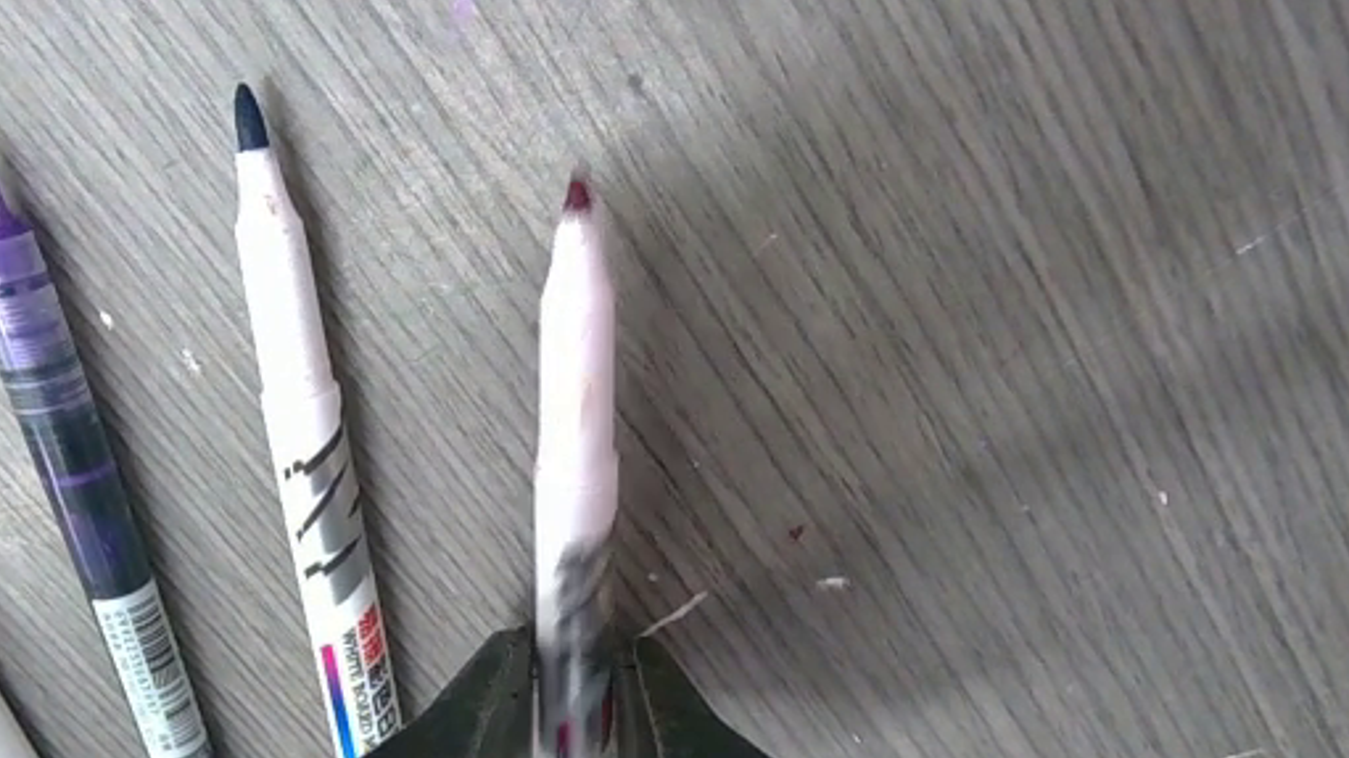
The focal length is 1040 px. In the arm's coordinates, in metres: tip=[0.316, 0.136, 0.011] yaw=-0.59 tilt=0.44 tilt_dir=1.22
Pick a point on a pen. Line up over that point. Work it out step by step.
Pen: pixel (30, 336)
Where the gripper would land: (572, 656)
Gap right in the picture ≈ -0.069 m
Gap up in the picture ≈ 0.047 m
Picture right, in the arm's axes = (cos(yaw), sin(yaw)) = (cos(-0.59), sin(-0.59)) = (0.831, -0.556)
Picture up, in the arm's axes = (-sin(yaw), cos(yaw)) = (0.556, 0.831)
Move = gap right × picture right + gap up × picture up = -0.069 × (0.831, -0.556) + 0.047 × (0.556, 0.831) = (-0.031, 0.077) m
Goal = tip + move = (0.316, 0.136) + (-0.031, 0.077) = (0.285, 0.213) m
Length of the move = √((-0.031)² + 0.077²) = 0.083 m
Lined up before moving (within 0.02 m)? 0.083 ≥ 0.02, so no
